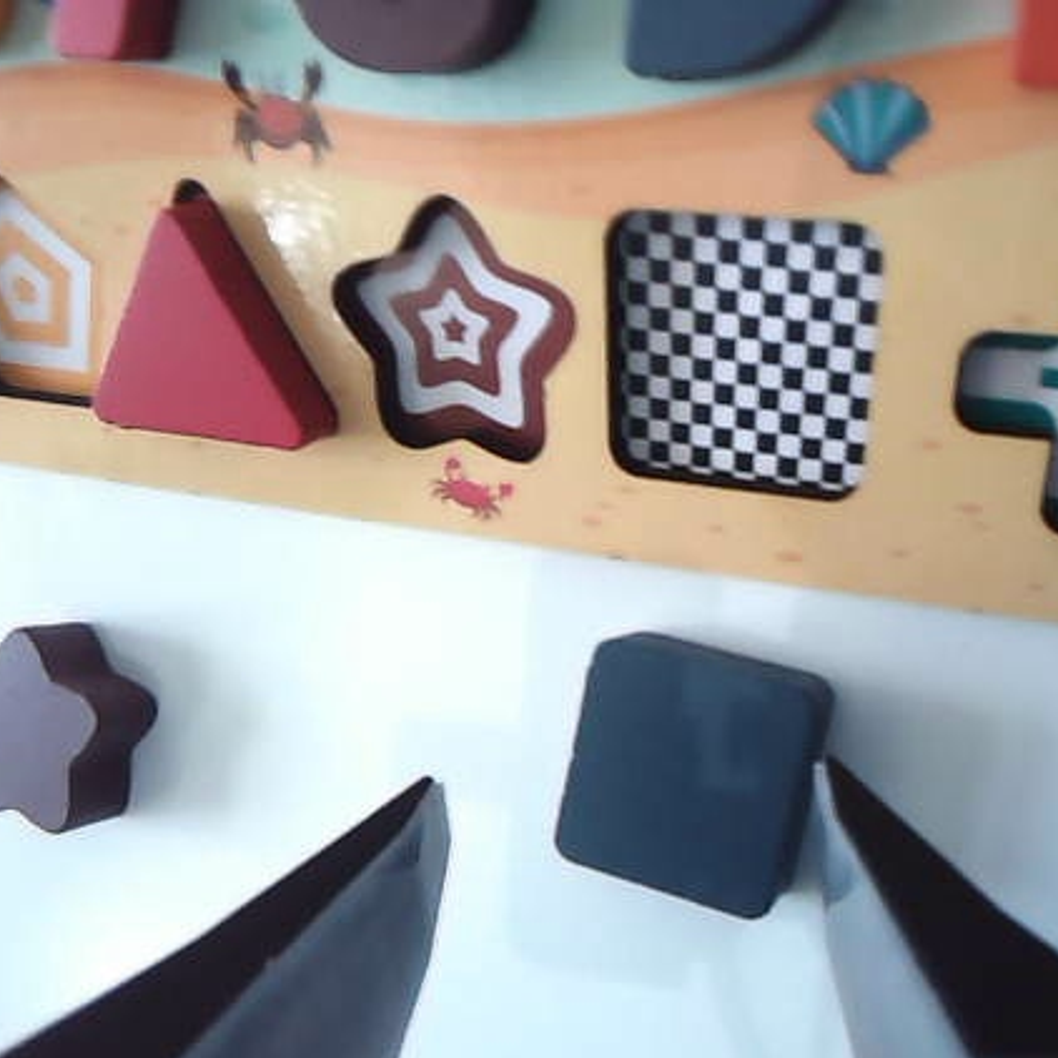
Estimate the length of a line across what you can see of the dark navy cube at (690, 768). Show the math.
True size ≈ 3.3 cm
Opposite edges: (661, 888), (720, 652)
Size in pixels = √((720 − 661)² + (888 − 652)²) = 243 px
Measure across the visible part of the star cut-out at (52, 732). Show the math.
True size ≈ 3.3 cm
Opposite edges: (33, 628), (71, 828)
Size in pixels = √((71 − 33)² + (828 − 628)²) = 204 px
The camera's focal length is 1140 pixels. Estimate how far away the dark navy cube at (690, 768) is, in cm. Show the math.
Distance = focal length × true size / size in pixels = 1140 × 3.3 / 243 = 15.5 cm
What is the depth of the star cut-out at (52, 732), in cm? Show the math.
Distance = focal length × true size / size in pixels = 1140 × 3.3 / 204 = 18.4 cm
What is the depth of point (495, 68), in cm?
13.3
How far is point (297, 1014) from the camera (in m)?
0.081
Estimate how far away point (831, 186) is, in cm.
12.6
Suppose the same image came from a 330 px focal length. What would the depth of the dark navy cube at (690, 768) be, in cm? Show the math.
Distance = focal length × true size / size in pixels = 330 × 3.3 / 243 = 4.5 cm
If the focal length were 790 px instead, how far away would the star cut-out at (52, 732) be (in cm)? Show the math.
Distance = focal length × true size / size in pixels = 790 × 3.3 / 204 = 12.8 cm
